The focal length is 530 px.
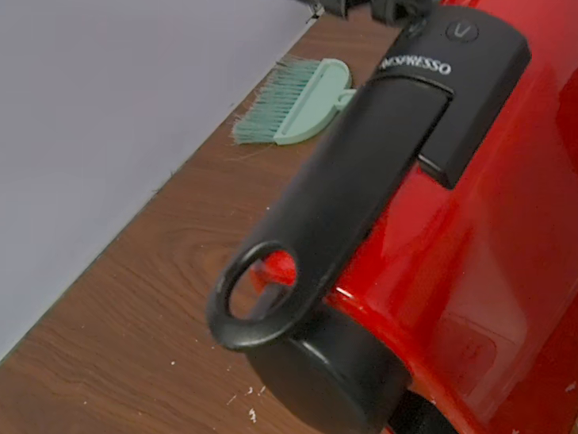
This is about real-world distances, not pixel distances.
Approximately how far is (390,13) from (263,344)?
213 millimetres

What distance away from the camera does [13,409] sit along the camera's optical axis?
572 mm

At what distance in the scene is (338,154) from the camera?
0.639ft

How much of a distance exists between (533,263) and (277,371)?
0.386 ft

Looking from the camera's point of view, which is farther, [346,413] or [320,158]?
[320,158]

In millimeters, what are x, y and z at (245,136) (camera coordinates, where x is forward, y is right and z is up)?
(677, -40, 81)

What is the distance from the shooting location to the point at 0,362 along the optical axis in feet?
2.208

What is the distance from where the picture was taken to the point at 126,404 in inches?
19.67

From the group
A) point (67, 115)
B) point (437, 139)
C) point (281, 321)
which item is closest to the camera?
point (281, 321)

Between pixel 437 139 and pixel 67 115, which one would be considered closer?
pixel 437 139

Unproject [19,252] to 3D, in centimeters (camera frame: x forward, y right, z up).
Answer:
(67.1, -26.5, -4.4)

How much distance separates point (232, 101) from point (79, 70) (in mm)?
174

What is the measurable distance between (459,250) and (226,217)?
0.440m

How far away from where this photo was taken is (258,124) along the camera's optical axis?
2.192 feet

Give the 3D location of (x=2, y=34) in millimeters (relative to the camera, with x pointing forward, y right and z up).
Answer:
(633, -245, 147)

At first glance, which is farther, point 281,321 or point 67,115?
point 67,115

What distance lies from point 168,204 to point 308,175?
1.631 ft

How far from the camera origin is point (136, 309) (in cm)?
57.7

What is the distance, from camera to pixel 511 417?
0.221 metres

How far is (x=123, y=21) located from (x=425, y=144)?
569mm

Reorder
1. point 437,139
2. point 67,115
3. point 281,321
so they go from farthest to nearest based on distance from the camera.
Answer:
1. point 67,115
2. point 437,139
3. point 281,321

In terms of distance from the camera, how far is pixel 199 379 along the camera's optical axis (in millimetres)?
473

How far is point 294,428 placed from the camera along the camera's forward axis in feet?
1.282
